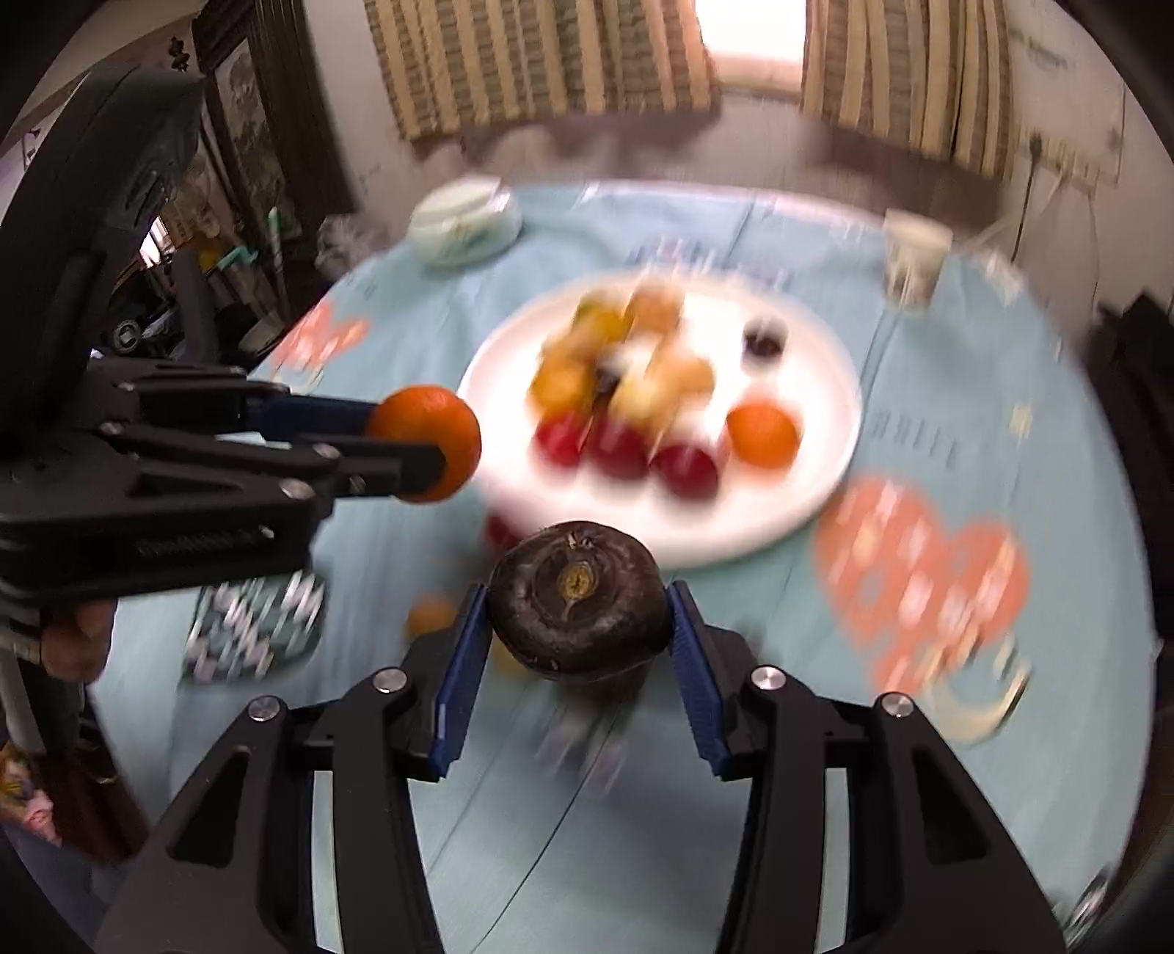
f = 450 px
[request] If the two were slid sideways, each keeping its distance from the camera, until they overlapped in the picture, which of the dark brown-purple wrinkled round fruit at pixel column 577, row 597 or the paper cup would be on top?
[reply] The dark brown-purple wrinkled round fruit
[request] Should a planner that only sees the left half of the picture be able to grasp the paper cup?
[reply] No
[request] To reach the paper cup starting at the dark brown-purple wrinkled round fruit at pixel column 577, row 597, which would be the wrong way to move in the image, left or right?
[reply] Left
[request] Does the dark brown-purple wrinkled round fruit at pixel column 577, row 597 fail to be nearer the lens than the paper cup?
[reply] No
